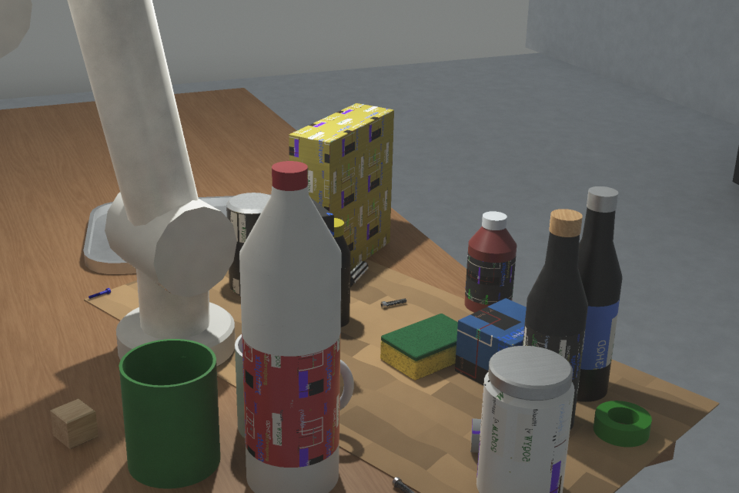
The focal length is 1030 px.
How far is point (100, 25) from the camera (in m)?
0.980
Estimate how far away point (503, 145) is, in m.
4.816
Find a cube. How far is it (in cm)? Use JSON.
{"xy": [74, 424], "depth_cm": 101.1}
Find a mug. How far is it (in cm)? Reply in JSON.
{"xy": [170, 414], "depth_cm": 93.3}
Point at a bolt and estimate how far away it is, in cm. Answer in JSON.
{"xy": [401, 485], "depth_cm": 96.6}
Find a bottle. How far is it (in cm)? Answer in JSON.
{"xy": [291, 341], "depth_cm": 88.0}
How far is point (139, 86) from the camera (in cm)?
101.6
